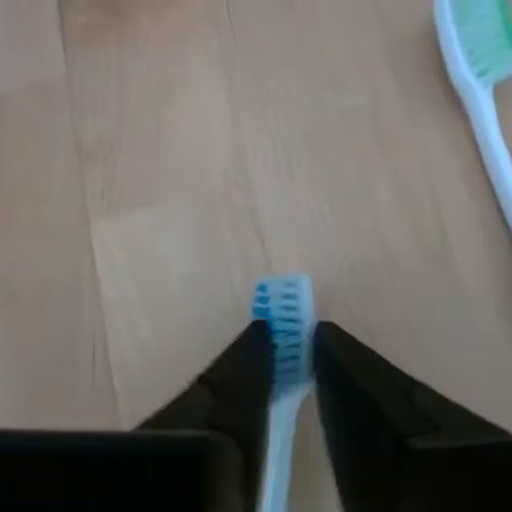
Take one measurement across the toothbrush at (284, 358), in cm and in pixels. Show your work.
Physical size ≈ 4.9 cm
Edges: (282, 275), (289, 481)
Apparent size = √((289 - 282)² + (481 - 275)²) = 206 px
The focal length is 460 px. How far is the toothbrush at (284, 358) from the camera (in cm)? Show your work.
Depth = focal length · physical size / apparent size = 460 · 4.9 / 206 = 10.9 cm
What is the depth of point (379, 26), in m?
0.129
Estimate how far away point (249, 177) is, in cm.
12.6
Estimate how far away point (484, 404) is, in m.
0.109
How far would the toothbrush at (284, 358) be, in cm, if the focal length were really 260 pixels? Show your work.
Depth = focal length · physical size / apparent size = 260 · 4.9 / 206 = 6.2 cm
